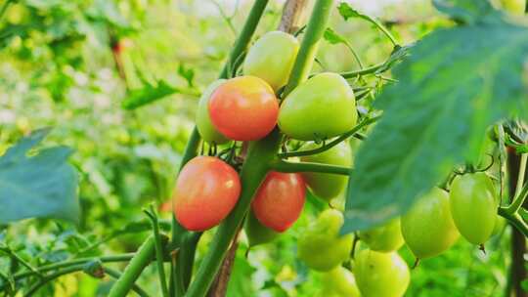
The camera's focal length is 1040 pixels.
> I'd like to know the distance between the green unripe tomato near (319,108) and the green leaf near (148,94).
They're about 290 millimeters apart.
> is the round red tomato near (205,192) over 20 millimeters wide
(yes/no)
Yes
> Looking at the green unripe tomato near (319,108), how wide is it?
Best guess: 37 millimeters.
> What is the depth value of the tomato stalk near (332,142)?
I'd say 650 millimeters.
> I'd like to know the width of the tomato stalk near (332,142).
Roughly 3 millimeters.
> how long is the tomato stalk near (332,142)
Estimated 66 millimeters.
